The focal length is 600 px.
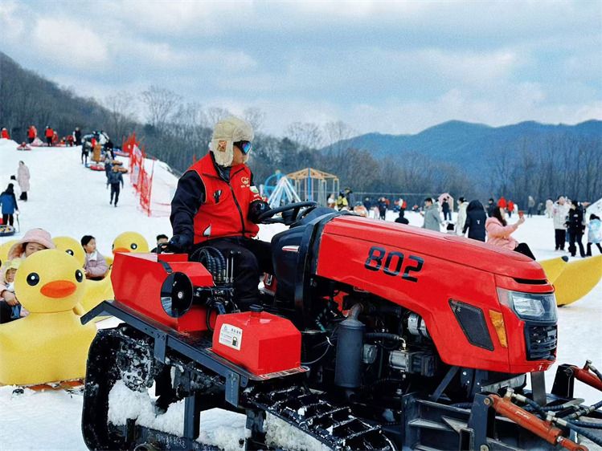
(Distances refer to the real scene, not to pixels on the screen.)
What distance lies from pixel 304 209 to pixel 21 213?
71.6ft

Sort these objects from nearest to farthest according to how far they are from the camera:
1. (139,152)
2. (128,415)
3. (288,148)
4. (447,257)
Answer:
(447,257), (128,415), (139,152), (288,148)

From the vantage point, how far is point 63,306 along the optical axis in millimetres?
5494

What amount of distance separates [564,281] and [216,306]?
794 cm

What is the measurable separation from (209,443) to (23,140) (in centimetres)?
8355

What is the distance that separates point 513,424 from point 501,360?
339mm

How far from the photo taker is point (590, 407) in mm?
3026

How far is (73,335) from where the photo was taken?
18.0 ft

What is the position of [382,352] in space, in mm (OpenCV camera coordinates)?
(441, 691, 3244)

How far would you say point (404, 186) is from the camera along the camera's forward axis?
208 ft

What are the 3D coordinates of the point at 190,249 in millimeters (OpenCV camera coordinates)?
(-738, 159, 4008)

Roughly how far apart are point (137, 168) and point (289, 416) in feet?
93.6

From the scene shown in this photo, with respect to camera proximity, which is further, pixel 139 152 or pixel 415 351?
pixel 139 152

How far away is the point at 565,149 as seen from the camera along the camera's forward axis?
232 feet

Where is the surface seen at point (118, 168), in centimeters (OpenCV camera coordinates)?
(-792, -246, 2597)

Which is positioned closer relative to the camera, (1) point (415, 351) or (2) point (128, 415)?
(1) point (415, 351)

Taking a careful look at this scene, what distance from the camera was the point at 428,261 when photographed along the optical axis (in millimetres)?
3027

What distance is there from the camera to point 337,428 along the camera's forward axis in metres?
2.70

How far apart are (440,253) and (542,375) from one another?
2.57 ft

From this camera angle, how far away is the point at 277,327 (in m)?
3.10

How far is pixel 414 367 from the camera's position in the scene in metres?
3.05

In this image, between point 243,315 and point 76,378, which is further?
point 76,378

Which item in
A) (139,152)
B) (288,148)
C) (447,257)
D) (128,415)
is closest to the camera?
(447,257)
